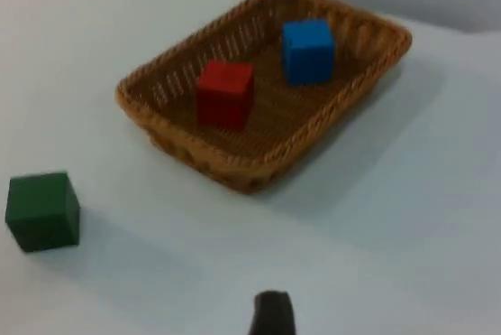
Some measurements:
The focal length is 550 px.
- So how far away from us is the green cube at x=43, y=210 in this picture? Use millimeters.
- 457 mm
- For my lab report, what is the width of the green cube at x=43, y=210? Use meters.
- 0.067 m
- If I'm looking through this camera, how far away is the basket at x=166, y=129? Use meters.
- 0.497 m
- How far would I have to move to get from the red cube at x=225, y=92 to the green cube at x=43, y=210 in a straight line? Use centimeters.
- 20.3 cm
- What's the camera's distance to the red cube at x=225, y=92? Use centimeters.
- 53.7 cm
